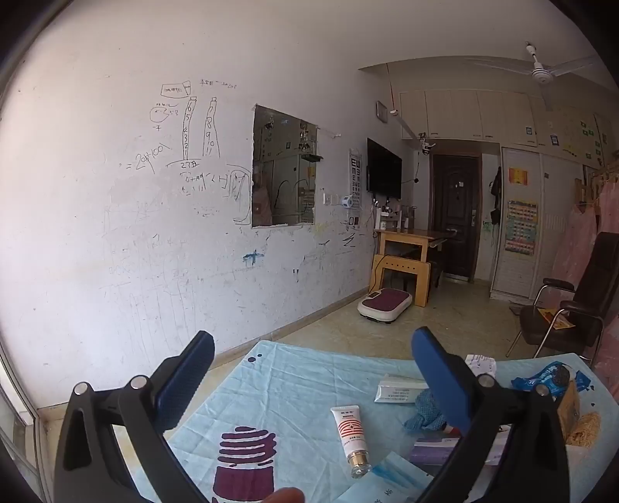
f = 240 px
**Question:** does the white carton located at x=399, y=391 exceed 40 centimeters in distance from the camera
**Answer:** No.

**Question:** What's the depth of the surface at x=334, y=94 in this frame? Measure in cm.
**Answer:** 160.9

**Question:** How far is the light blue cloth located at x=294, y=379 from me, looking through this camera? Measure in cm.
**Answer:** 24.2

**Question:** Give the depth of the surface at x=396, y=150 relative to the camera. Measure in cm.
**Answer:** 261.5

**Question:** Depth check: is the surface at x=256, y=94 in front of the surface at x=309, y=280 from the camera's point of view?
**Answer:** Yes.

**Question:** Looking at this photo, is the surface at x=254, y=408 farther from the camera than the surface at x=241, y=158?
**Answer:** No.

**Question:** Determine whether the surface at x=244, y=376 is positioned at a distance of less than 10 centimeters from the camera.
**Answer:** No.

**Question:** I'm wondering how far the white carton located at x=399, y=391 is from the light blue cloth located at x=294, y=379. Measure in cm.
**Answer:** 11.6

